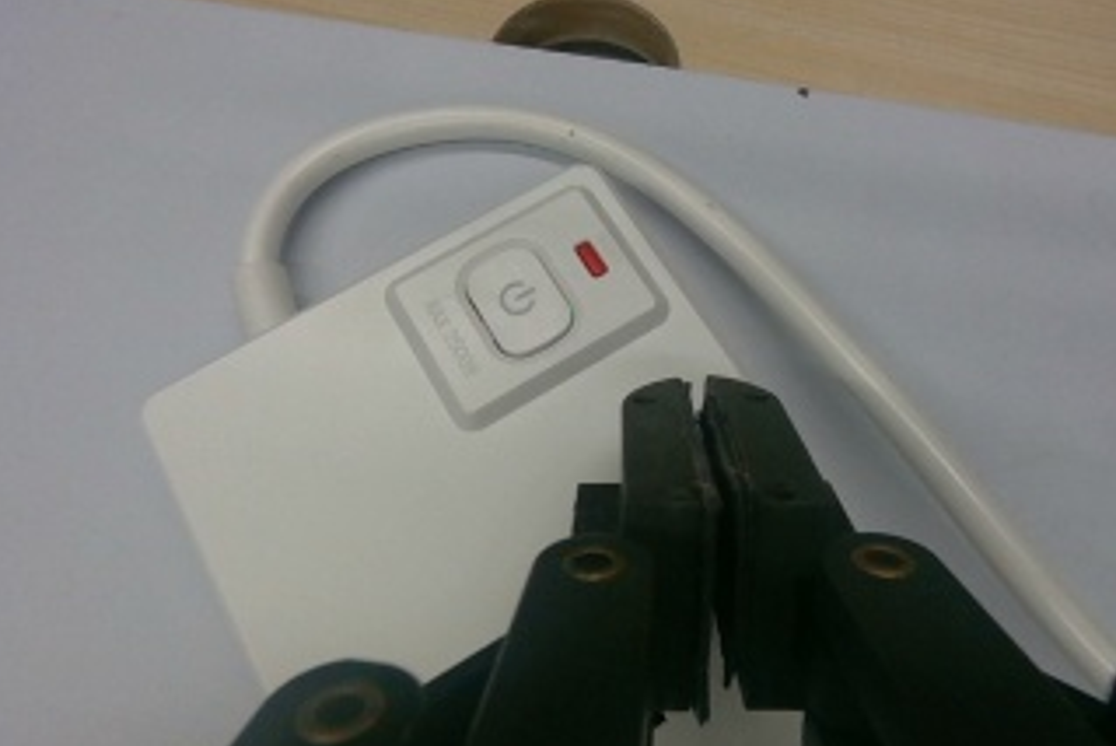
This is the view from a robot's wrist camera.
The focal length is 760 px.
Set the gripper width for the power button at x=519, y=302: how wide is it in mm? Return JSON.
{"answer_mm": 12}
Camera-to-power button at x=519, y=302 range in mm? Return JSON.
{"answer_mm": 120}
